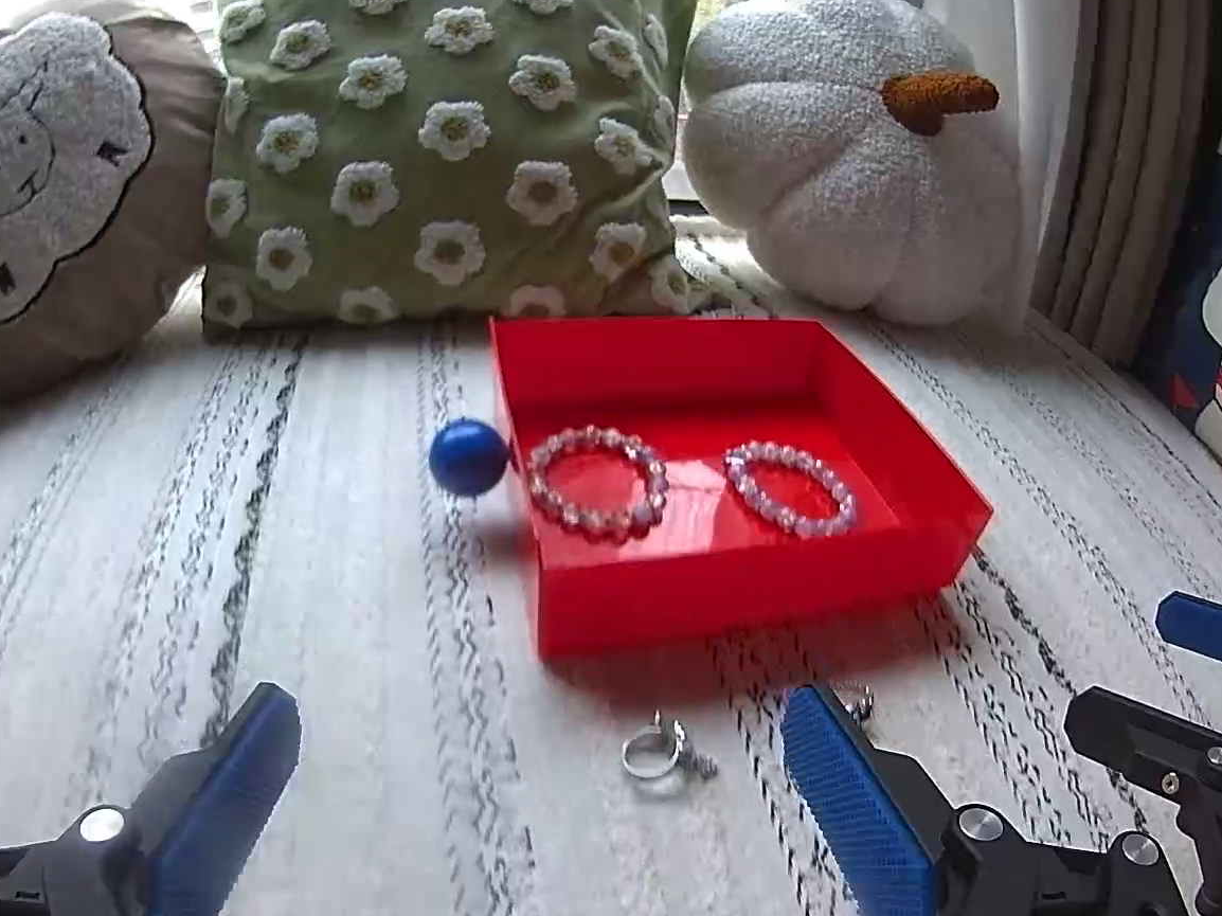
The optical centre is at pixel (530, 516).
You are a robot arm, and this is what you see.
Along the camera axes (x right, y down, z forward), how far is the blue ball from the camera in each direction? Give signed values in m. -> (-0.026, -0.022, 0.268)
